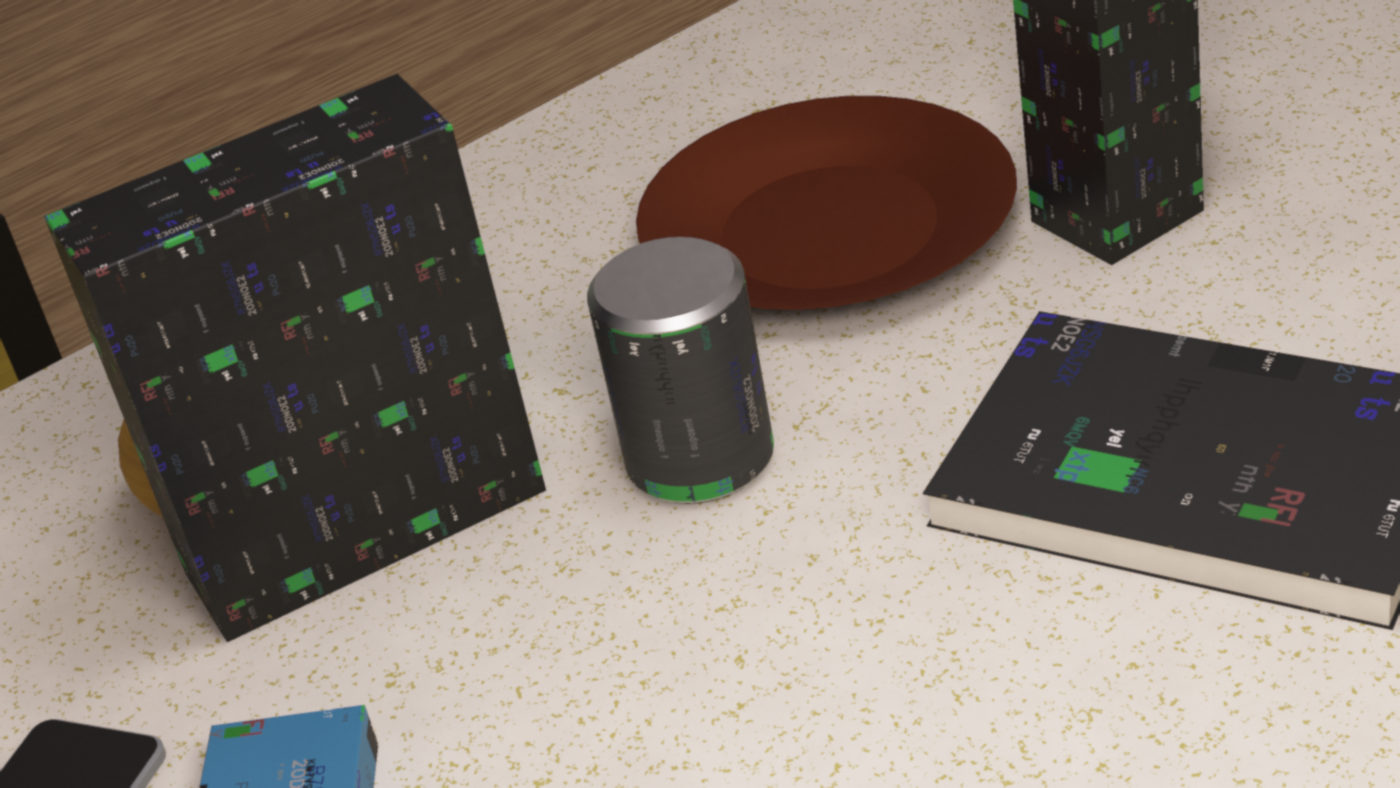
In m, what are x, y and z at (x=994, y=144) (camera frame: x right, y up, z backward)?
(0.163, 0.138, -1.268)

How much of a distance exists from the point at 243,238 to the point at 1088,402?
399mm

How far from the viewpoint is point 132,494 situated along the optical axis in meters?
1.177

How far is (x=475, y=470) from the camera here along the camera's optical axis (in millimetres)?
1098

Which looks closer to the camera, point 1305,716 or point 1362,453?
point 1305,716

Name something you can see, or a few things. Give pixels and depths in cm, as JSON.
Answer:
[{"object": "plate", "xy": [836, 197], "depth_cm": 128.6}, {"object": "box", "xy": [306, 350], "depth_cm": 101.8}]

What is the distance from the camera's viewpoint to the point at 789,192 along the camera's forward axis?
4.256 feet

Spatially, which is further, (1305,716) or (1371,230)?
(1371,230)

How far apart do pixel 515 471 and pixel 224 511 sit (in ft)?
0.480

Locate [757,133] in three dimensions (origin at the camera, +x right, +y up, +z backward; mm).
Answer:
(33, 151, -1326)

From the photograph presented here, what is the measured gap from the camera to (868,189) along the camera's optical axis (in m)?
1.287

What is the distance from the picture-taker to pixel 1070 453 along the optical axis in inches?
41.53

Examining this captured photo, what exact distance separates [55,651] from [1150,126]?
1.971 feet

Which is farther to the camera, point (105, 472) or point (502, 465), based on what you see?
point (105, 472)

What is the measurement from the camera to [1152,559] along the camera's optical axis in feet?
3.306

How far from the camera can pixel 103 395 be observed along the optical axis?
4.108 feet

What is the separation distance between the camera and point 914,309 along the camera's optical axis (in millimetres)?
1197

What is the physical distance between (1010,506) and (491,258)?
0.393 m
